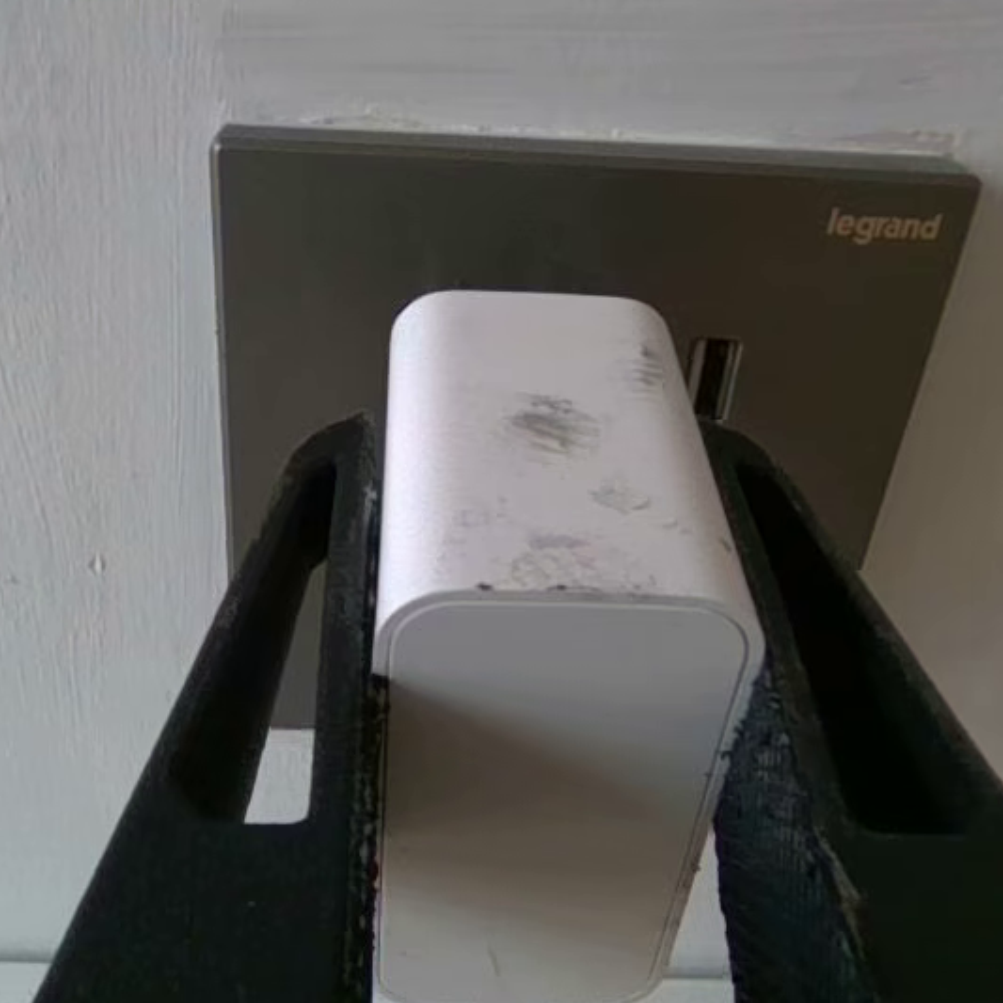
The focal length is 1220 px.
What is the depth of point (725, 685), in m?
0.097
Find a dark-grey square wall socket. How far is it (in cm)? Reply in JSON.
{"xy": [785, 247], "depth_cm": 13.5}
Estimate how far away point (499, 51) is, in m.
0.131
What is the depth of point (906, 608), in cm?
17.5
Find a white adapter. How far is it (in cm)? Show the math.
Pixel: (567, 652)
Edges: (375, 650), (763, 650)
Size in pixels = 763 - 375 = 388 px
True size ≈ 3.0 cm
Distance from the camera = focal length * true size / size in pixels = 1220 * 3.0 / 388 = 9.4 cm
